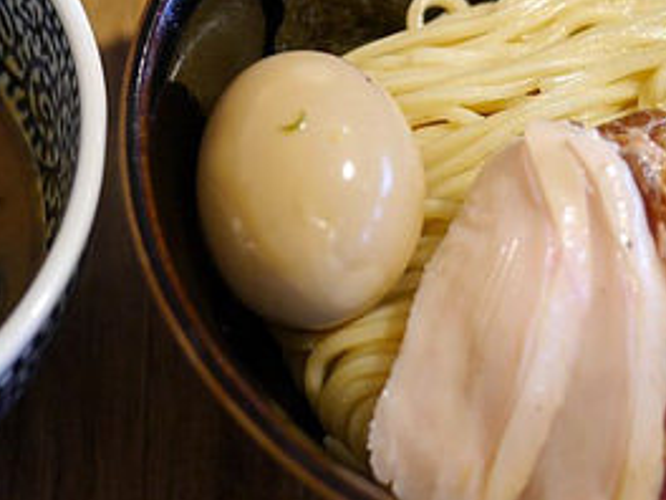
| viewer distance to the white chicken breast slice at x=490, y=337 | 37.8 centimetres |
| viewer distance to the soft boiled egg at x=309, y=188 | 38.8 centimetres |
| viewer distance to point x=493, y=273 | 38.1 centimetres |
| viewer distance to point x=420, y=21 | 45.5 centimetres |
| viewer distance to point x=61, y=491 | 42.3 centimetres |
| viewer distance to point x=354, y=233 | 38.9 centimetres |
